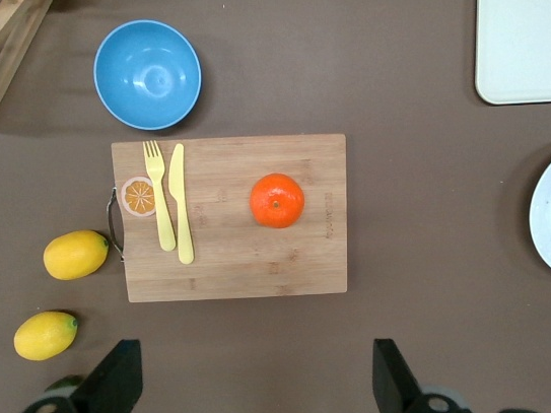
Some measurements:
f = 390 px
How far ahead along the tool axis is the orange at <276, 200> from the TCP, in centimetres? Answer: approx. 34.9 centimeters
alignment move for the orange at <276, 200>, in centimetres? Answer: 0.1 centimeters right, 3.0 centimeters up
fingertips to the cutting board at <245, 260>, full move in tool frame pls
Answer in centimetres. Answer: 4.7 centimeters left, 6.4 centimeters down, 41.2 centimeters forward
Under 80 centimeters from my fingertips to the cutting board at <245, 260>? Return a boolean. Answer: true
